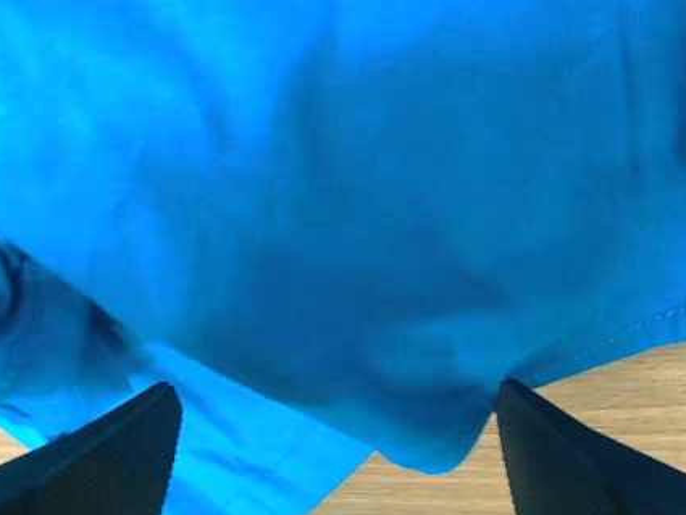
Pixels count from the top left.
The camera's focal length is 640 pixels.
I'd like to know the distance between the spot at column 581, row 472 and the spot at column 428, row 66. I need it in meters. Just about 0.067 m.
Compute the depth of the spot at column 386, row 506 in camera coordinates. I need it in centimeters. About 21.3 cm.
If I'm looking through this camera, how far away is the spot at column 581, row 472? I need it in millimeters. 89 mm or so.
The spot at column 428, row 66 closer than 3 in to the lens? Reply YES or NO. NO.
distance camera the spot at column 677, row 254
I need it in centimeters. Around 11.3 cm.
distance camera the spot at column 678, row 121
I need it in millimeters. Approximately 101 mm.
